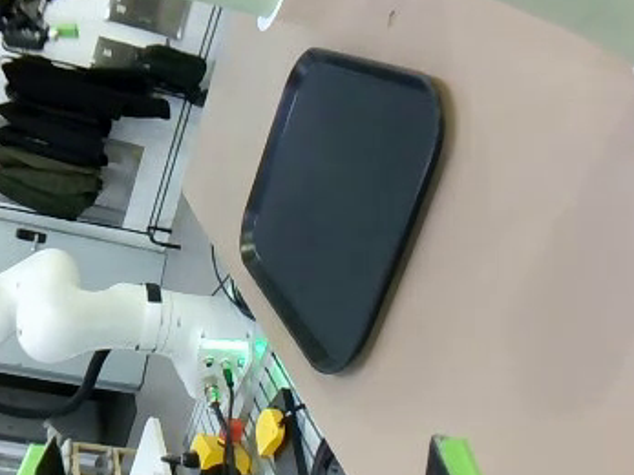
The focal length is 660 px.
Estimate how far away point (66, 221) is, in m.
4.40
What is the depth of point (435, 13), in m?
0.51
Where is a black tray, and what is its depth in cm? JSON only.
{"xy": [355, 141], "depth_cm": 60.0}
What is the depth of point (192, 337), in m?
1.07
